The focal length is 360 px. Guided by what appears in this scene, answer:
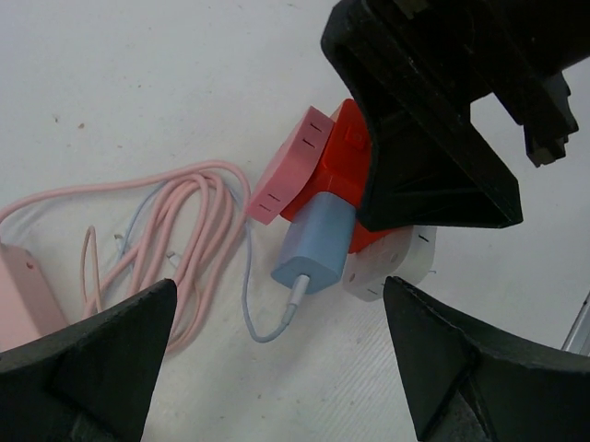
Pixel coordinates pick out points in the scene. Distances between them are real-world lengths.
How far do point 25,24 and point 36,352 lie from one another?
471 mm

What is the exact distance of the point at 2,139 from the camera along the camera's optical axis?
349 millimetres

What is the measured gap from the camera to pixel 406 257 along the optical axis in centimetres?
18.4

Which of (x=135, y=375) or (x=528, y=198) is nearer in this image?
(x=135, y=375)

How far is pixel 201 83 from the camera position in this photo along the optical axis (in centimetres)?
38.3

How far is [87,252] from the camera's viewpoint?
1.050ft

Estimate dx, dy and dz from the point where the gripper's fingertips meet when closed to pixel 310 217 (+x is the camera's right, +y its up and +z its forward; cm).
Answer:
(1.3, 2.8, 3.4)

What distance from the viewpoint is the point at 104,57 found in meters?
0.386

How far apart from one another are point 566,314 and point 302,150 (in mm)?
310

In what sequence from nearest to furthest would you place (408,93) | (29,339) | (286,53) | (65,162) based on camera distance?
(408,93)
(29,339)
(65,162)
(286,53)

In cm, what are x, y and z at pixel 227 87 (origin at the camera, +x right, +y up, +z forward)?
(-7.9, 14.7, 38.3)

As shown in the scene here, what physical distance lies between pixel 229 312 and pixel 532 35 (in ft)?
0.910

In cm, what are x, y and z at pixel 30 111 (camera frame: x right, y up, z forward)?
(-27.4, 11.4, 36.1)

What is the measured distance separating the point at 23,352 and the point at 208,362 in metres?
0.235

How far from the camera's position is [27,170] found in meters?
0.341

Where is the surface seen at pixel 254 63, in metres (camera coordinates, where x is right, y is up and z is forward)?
(-0.051, 0.178, 0.394)

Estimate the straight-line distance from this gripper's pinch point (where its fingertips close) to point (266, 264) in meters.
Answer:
0.179

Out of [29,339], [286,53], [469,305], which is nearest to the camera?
[29,339]

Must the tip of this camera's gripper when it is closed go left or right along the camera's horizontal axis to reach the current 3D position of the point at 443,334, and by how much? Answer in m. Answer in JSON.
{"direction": "right", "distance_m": 0.044}

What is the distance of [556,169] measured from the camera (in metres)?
0.374

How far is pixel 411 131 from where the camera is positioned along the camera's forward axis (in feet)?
0.419

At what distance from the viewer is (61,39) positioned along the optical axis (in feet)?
1.282

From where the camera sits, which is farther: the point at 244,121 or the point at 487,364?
the point at 244,121

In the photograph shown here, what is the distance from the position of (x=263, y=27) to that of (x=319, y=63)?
0.081 m

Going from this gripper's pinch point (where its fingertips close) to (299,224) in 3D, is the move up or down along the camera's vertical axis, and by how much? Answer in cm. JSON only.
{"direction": "up", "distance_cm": 2.4}

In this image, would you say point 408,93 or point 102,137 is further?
point 102,137

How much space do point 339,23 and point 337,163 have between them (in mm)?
91
